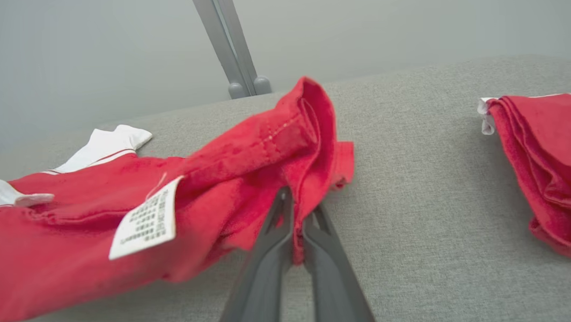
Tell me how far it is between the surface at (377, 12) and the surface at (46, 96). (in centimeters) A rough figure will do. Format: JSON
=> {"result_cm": 88}
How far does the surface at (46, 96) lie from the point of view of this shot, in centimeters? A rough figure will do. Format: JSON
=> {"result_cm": 71}
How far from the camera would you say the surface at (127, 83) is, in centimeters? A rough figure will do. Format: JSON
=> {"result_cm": 69}
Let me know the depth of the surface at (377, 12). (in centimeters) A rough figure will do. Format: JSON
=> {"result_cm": 57}
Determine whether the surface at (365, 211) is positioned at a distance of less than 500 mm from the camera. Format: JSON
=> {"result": true}
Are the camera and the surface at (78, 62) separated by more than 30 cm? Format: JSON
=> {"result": true}
